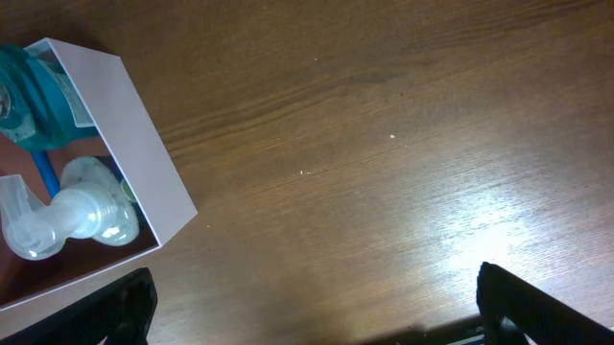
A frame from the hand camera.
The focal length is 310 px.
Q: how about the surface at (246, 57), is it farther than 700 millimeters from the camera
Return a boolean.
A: False
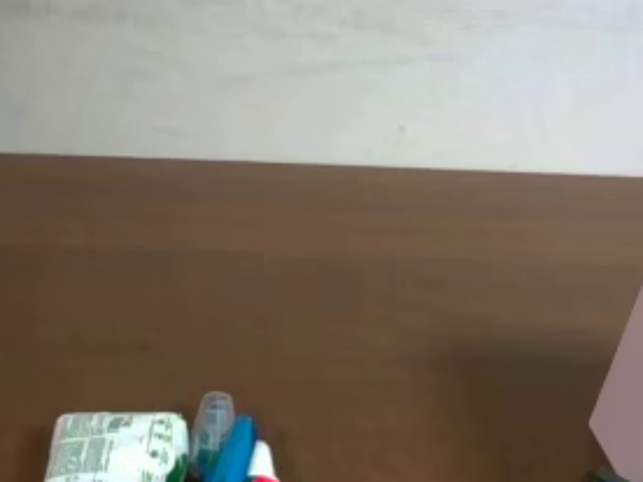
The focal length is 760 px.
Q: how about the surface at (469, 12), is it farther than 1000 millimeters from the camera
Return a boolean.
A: False
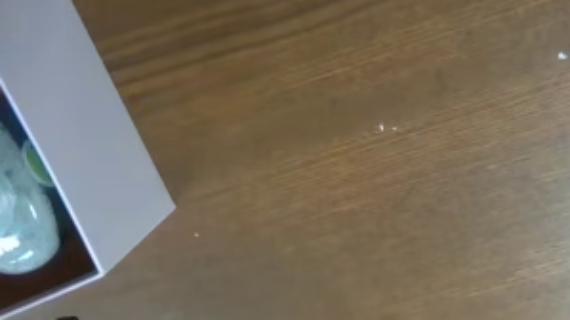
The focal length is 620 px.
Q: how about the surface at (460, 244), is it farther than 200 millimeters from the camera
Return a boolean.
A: True
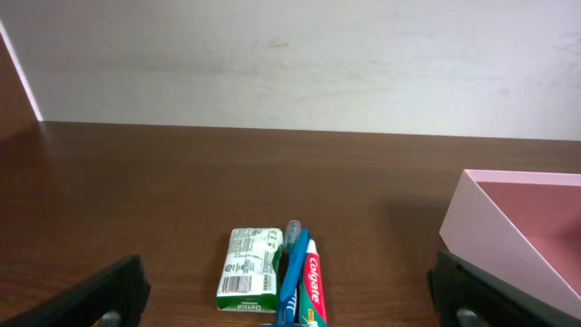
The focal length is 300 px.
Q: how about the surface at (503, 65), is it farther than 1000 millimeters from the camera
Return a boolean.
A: False
